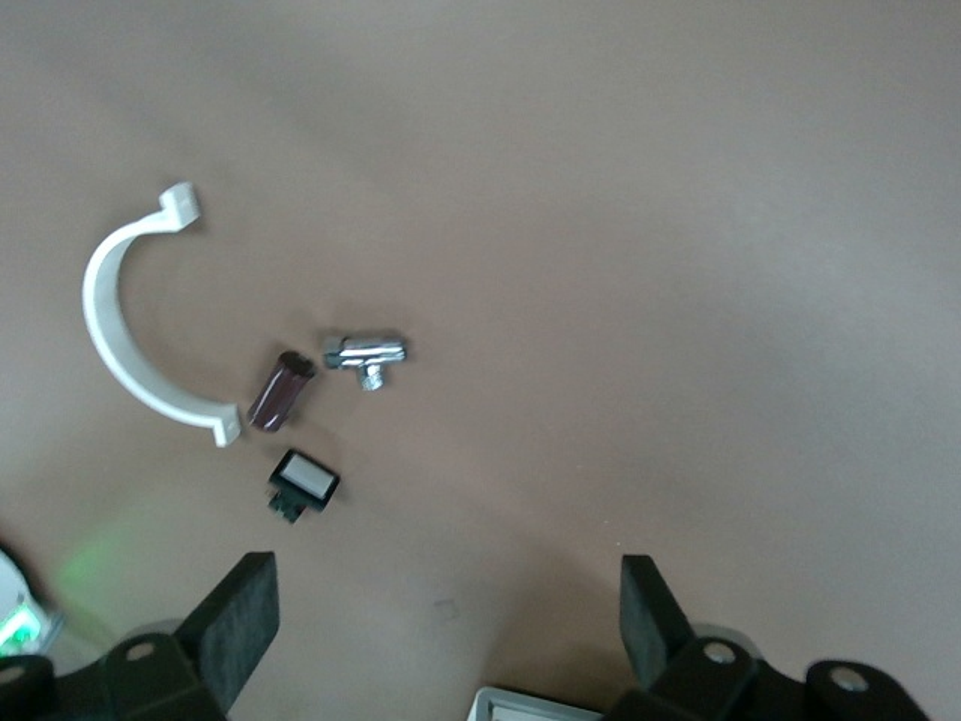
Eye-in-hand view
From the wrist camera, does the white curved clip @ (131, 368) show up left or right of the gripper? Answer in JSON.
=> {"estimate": "left"}
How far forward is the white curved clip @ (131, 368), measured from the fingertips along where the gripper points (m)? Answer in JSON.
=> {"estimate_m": 0.290}
